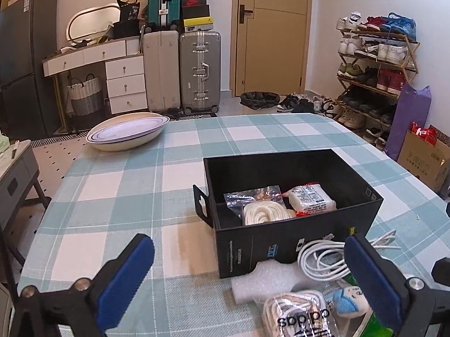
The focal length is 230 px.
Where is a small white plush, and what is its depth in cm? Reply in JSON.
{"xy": [349, 301], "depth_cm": 14.9}
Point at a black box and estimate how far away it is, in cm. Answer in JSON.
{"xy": [370, 210], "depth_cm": 21.2}
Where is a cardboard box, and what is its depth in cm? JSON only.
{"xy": [429, 157], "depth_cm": 97.7}
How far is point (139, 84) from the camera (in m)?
1.658
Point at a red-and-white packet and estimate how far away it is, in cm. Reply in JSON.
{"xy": [312, 199], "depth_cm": 28.2}
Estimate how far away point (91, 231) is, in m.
0.236
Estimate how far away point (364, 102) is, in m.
1.572
